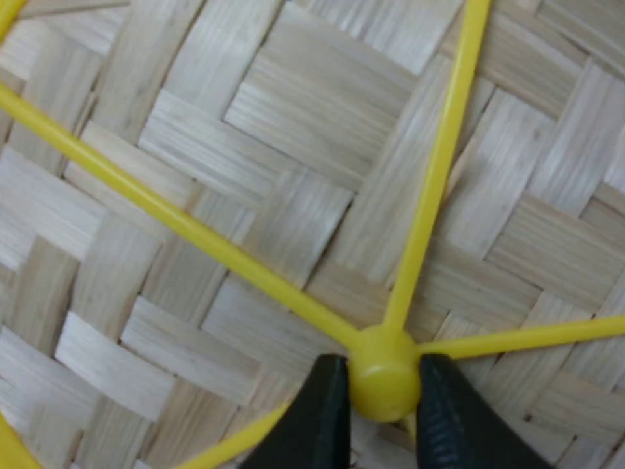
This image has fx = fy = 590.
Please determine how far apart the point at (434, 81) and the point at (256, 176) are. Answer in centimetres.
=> 3.9
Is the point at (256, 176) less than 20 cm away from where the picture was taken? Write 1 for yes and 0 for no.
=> 1
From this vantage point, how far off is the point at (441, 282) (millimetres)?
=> 117
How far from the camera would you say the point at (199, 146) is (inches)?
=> 4.7
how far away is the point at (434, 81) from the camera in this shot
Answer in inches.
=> 4.3
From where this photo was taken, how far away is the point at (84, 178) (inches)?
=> 4.9
